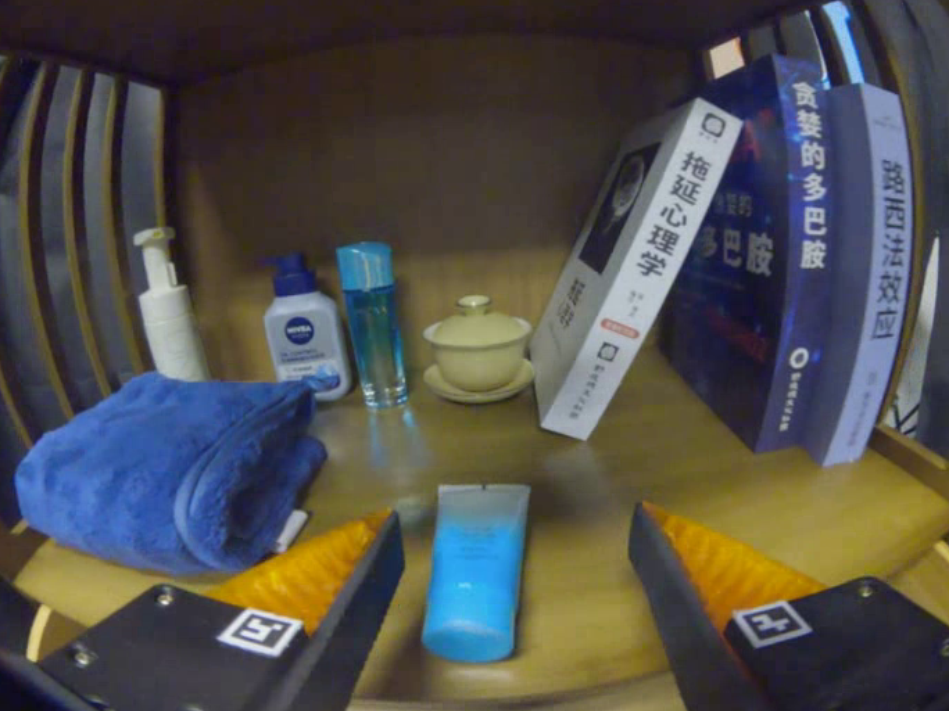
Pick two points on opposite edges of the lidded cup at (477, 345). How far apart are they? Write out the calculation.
Actual size ≈ 7.1 cm
Edges: (440, 322), (518, 371)
Apparent size = √((518 − 440)² + (371 − 322)²) = 92 px
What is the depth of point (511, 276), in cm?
40.6
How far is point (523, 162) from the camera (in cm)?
37.3
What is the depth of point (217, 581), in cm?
14.4
